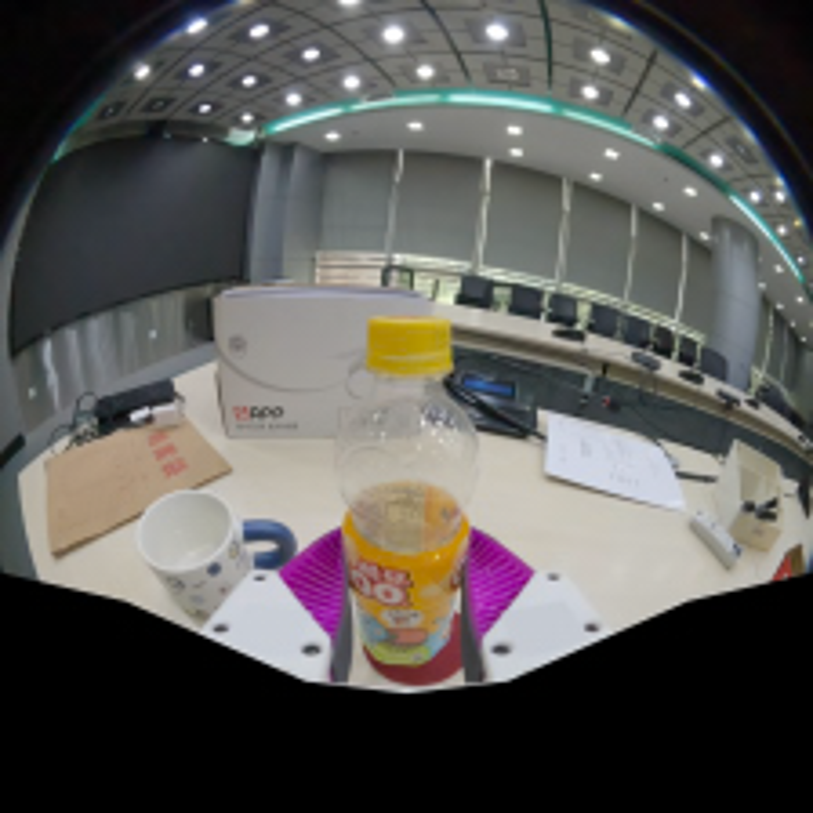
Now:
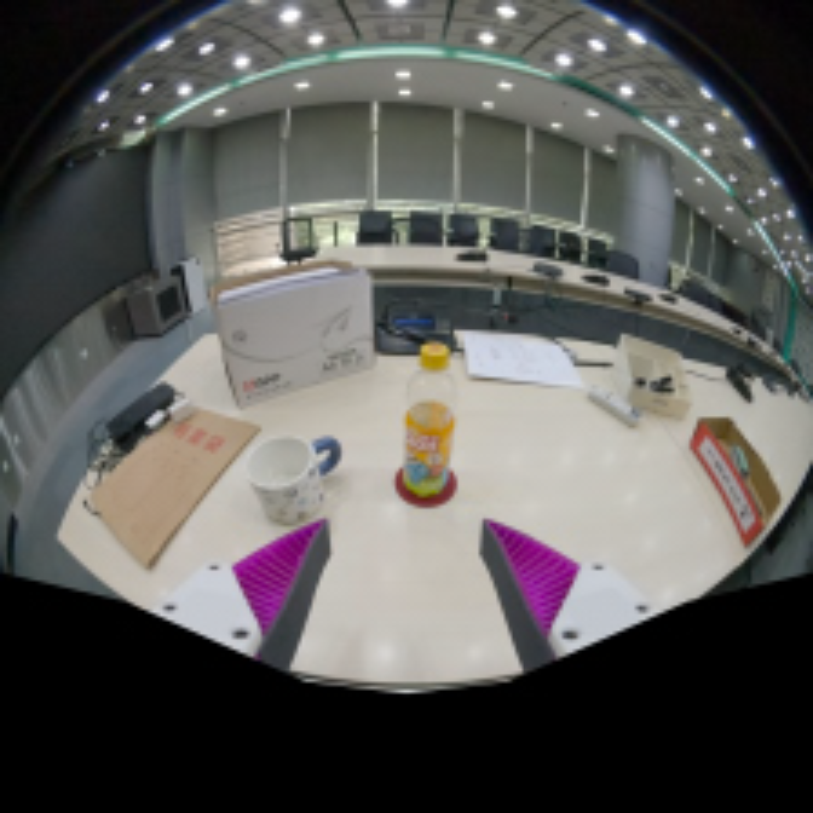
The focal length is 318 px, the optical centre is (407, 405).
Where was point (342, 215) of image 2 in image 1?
[445, 275]
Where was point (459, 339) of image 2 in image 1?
[542, 421]
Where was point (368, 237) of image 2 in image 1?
[467, 301]
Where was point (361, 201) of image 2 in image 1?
[465, 263]
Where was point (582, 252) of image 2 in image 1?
[674, 349]
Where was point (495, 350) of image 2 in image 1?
[586, 443]
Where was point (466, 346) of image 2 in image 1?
[549, 433]
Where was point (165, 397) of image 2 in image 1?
[162, 396]
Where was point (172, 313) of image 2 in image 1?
hidden
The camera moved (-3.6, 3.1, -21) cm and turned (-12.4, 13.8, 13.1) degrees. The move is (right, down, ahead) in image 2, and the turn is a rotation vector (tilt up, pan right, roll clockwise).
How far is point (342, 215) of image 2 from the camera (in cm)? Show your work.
Match in image 1: (445, 275)
Lens distortion: too large to triangulate
Depth ≈ 438.1 cm
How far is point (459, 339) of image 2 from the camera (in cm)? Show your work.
Match in image 1: (542, 421)
Lens distortion: too large to triangulate
Depth ≈ 84.1 cm
